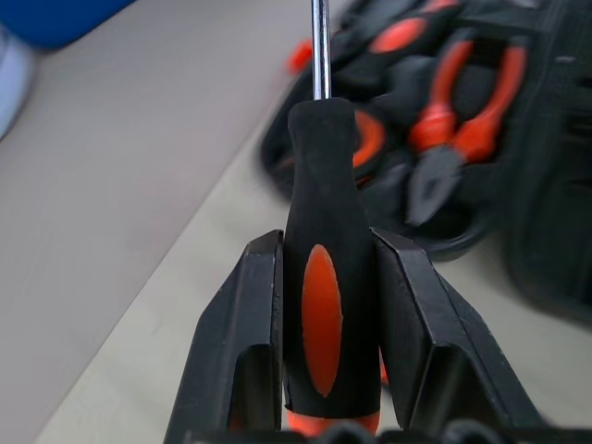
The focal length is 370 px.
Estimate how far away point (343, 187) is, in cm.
8.4
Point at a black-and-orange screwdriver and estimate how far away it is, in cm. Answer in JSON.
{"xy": [325, 305], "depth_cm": 7.6}
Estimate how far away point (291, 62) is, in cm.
29.4
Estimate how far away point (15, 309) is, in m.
0.244
